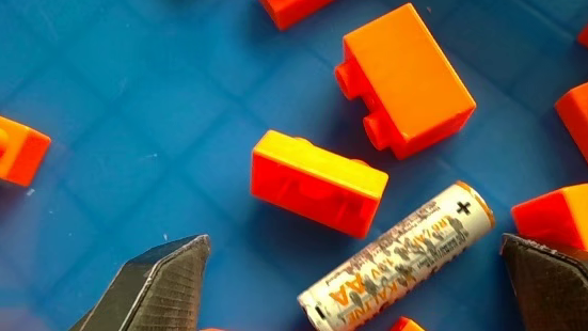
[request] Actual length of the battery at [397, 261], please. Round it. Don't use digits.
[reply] five centimetres
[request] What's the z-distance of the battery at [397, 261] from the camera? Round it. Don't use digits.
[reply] ten centimetres
